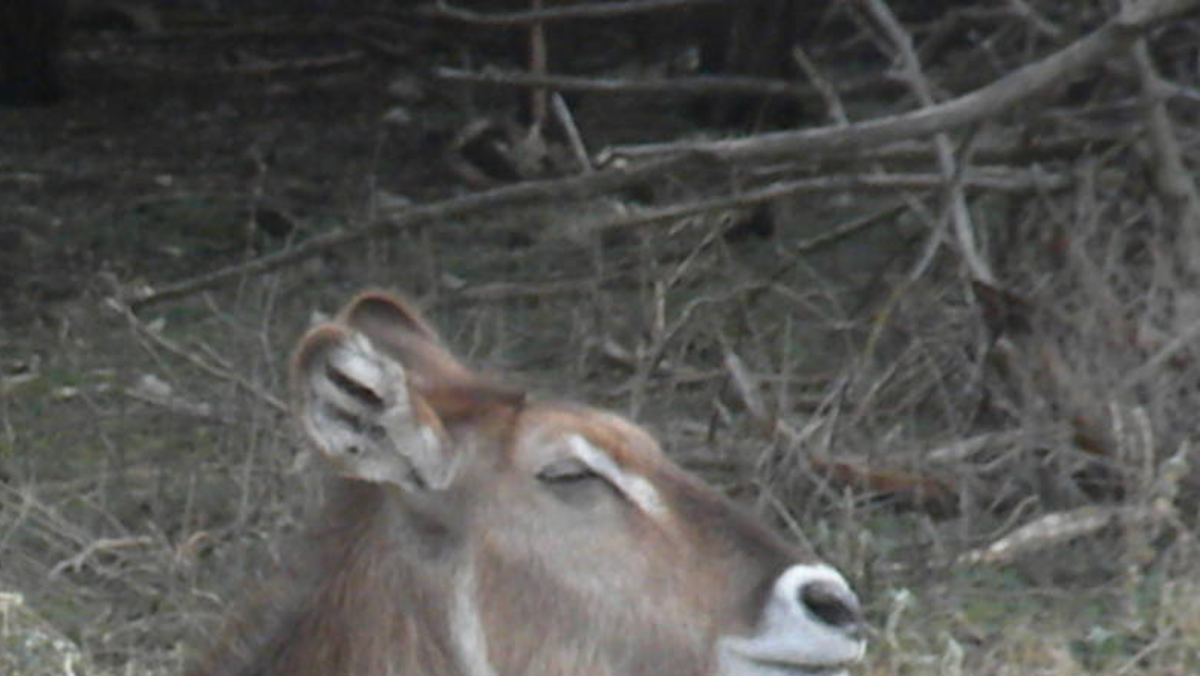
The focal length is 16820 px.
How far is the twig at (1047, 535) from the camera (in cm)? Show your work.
Opposite edges: (964, 562), (1127, 507)
Real span ≈ 20.4 cm
Apparent span = √((1127 - 964)² + (562 - 507)²) = 172 px
Distance = focal length · real span / apparent span = 16820 · 20.4 / 172 = 1994.9 cm
